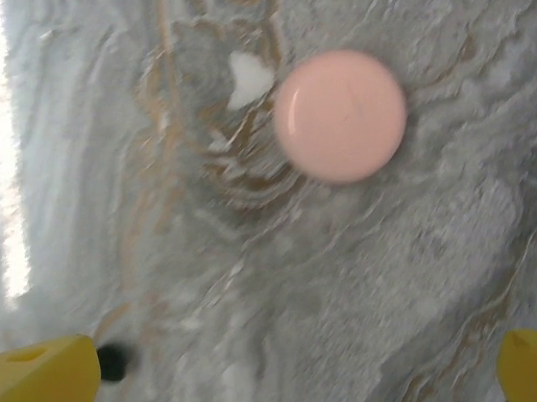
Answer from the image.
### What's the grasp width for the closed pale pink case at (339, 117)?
1.9 inches.

